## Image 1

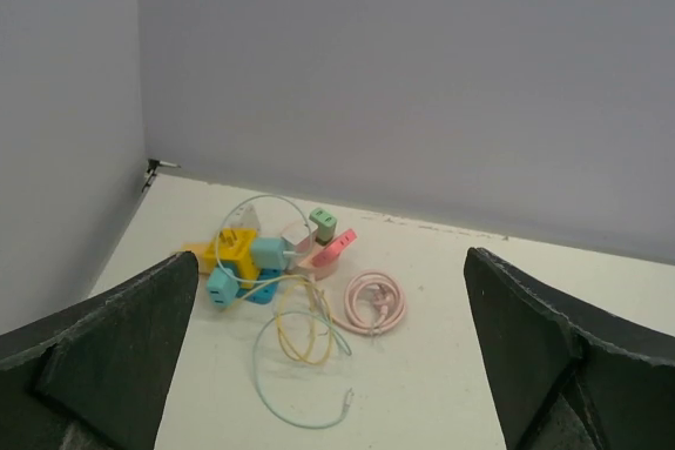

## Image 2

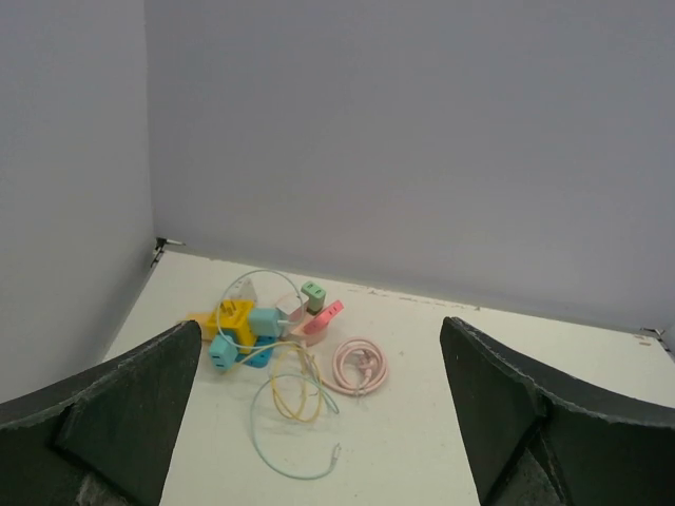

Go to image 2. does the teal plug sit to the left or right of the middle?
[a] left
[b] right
[a]
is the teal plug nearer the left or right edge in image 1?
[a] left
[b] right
[a]
